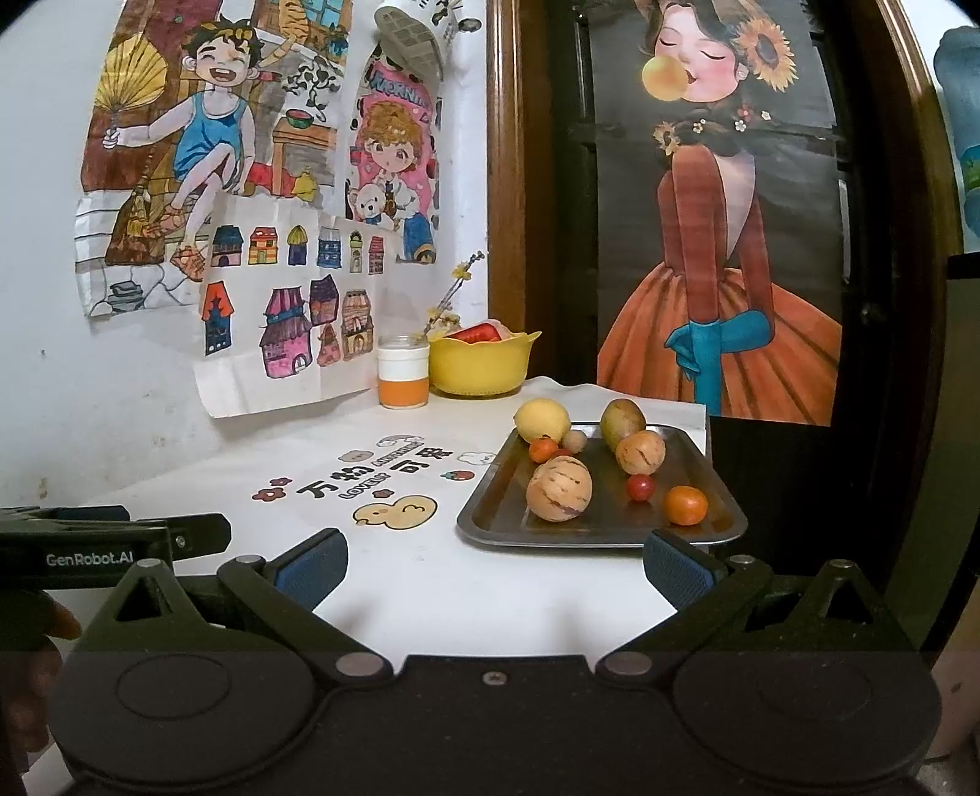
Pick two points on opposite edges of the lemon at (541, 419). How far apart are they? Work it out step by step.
Real size ≈ 6.0 cm
Edge pixels: (514, 421), (569, 418)
Size in the image = √((569 - 514)² + (421 - 418)²) = 55 px
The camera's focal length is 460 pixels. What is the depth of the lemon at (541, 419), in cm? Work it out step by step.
Distance = focal length · real size / size in the image = 460 · 6.0 / 55 = 50.2 cm
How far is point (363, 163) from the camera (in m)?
0.606
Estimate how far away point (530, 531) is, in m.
0.322
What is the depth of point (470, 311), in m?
0.924
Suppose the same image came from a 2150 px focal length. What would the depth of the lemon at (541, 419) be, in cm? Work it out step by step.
Distance = focal length · real size / size in the image = 2150 · 6.0 / 55 = 234.5 cm
